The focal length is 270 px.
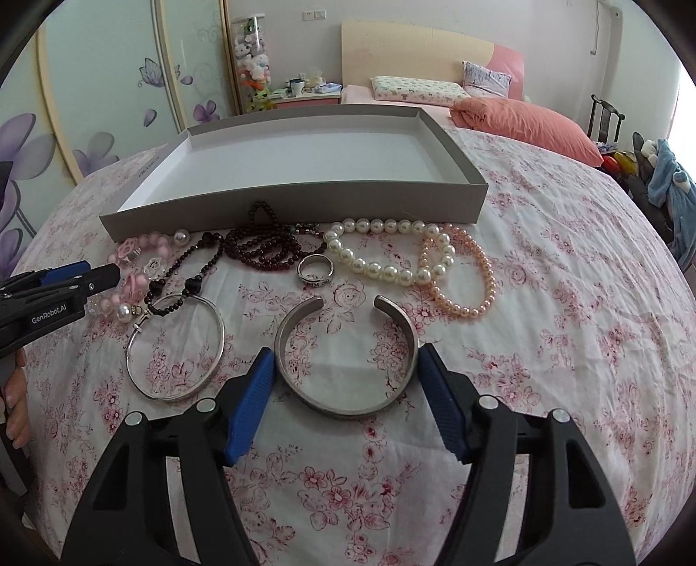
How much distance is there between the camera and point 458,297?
0.472 ft

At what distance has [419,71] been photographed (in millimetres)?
1503

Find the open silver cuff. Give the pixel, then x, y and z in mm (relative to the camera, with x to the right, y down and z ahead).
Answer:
(346, 353), at (0, 34, 125)

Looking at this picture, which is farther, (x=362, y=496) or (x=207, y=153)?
(x=207, y=153)

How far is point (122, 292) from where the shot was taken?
14.0 centimetres

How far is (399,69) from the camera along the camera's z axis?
151.3cm

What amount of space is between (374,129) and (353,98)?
58.36 inches

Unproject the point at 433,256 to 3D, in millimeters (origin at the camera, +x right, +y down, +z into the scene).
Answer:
(54, -16, 163)

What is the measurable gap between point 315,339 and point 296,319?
15 millimetres

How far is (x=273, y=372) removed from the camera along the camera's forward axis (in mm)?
115

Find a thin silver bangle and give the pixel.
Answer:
(176, 346)

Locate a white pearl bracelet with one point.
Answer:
(383, 257)

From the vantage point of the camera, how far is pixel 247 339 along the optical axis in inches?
5.13

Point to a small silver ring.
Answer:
(316,270)

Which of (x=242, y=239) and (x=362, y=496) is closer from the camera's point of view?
(x=362, y=496)

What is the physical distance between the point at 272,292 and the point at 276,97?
6.431 feet

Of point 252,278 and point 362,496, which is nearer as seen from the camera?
point 362,496

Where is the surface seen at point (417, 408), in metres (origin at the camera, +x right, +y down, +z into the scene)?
(0.031, 0.056, 0.107)

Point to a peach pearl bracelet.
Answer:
(463, 279)

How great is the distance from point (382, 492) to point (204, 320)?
0.13 m

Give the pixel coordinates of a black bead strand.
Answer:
(183, 274)

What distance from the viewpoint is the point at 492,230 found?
0.18m

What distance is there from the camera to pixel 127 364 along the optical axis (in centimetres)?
11.5
